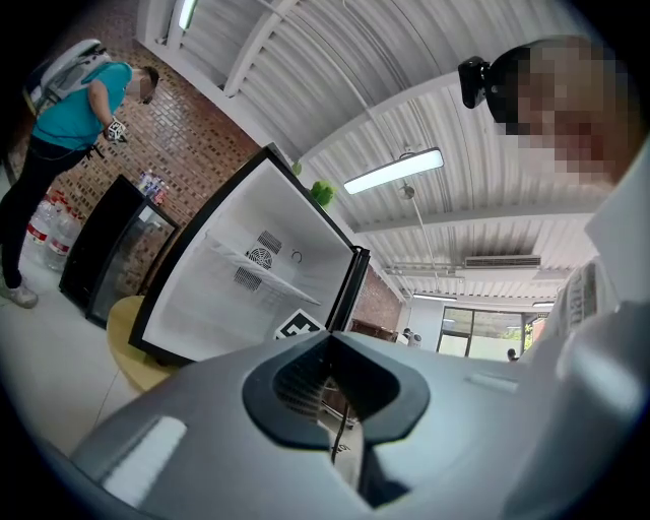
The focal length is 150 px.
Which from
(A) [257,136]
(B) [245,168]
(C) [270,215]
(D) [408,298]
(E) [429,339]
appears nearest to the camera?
(B) [245,168]

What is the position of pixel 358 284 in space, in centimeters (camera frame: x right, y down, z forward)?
(9.1, 8.5, 46.8)

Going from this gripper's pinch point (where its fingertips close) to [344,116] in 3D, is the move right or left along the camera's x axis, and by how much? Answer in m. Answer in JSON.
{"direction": "right", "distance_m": 0.179}

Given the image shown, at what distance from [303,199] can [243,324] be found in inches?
16.71

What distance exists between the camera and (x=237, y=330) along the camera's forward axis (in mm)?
419

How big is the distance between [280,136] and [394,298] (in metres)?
4.711

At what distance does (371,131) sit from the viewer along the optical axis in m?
1.469

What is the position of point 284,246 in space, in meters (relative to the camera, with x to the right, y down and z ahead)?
(-0.160, -0.041, 0.552)

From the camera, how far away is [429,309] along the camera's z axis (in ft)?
12.806

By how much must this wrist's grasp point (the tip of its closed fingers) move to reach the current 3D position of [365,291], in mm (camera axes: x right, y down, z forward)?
(812, 723, 3248)

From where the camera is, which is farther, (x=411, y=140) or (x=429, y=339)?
(x=429, y=339)

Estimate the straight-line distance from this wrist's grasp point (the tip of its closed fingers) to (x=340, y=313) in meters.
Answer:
0.338

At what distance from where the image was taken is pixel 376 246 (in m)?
3.443

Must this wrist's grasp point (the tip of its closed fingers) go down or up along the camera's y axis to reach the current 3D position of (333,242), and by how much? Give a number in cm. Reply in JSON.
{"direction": "up", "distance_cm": 10.2}

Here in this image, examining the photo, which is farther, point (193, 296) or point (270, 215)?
point (270, 215)

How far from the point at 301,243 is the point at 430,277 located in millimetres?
3700

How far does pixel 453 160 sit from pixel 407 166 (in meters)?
0.684

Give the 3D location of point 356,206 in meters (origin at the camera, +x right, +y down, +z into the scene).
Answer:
(0.515, -0.924, 2.691)

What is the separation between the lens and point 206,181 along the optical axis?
1.317 meters

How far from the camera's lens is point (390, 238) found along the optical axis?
2.995 metres

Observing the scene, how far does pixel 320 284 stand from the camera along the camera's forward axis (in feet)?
1.669

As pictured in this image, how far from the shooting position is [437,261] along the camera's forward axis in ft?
9.737

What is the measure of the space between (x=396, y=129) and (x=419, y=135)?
26.6 centimetres

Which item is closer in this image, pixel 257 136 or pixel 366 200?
pixel 257 136

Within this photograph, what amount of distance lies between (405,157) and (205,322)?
184.1 centimetres

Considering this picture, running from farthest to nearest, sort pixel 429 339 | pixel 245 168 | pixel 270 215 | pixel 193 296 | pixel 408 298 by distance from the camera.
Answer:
pixel 408 298
pixel 429 339
pixel 270 215
pixel 193 296
pixel 245 168

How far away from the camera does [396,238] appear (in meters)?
2.900
